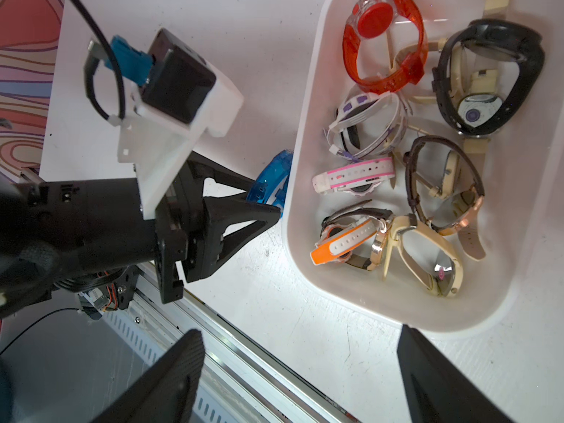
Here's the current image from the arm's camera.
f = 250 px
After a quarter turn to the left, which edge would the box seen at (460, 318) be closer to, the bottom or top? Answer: Top
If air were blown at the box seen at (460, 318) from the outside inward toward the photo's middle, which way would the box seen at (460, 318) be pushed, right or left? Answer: Left
